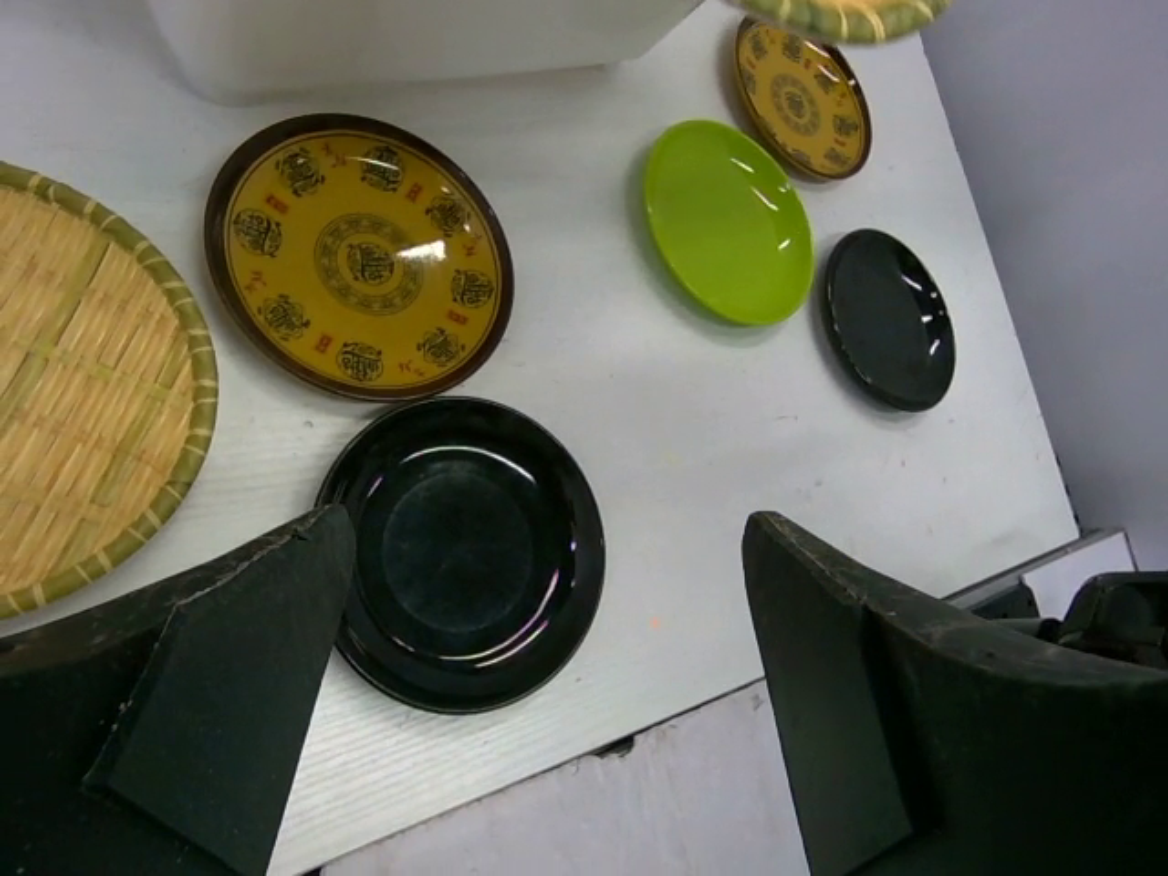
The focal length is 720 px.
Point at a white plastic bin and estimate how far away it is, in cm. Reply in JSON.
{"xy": [245, 50], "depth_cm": 30.2}
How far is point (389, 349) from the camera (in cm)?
35.9
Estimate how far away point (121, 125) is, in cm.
32.1
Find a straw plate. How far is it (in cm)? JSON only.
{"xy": [106, 356], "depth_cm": 28.7}
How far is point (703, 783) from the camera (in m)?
0.399
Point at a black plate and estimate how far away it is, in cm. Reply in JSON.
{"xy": [471, 506], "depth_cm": 36.0}
